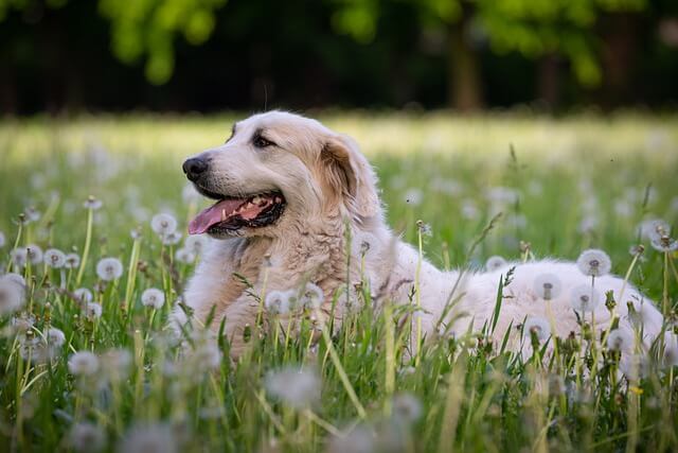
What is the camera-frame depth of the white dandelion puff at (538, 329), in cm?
302.1
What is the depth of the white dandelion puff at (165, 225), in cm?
368.0
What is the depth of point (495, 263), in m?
3.874
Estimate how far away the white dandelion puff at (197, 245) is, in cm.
403.1
